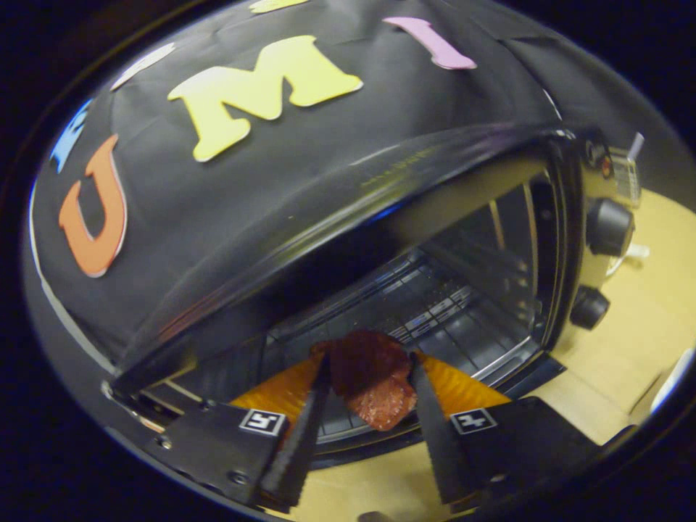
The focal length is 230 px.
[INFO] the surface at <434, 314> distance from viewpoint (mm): 191
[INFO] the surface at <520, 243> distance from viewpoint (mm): 101
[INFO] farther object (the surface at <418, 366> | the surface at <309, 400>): surface at <418, 366>
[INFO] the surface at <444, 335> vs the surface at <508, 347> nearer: surface at <508, 347>
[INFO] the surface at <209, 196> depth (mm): 350
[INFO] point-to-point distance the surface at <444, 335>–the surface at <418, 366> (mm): 61
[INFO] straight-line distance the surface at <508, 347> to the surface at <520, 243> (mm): 88
